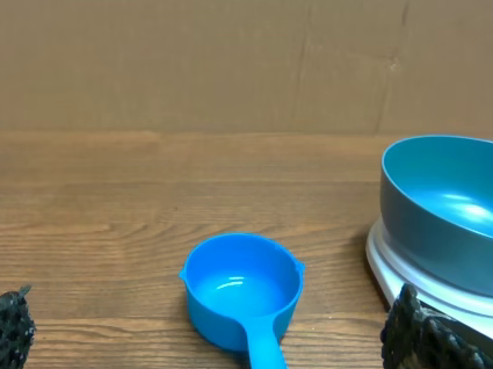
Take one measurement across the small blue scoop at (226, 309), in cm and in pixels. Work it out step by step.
Actual size ≈ 7.0 cm
Opposite edges: (188, 307), (291, 313)
Size in the image = √((291 - 188)² + (313 - 307)²) = 103 px
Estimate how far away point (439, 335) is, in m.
0.078
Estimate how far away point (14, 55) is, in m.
0.546
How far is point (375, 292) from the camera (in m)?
0.324
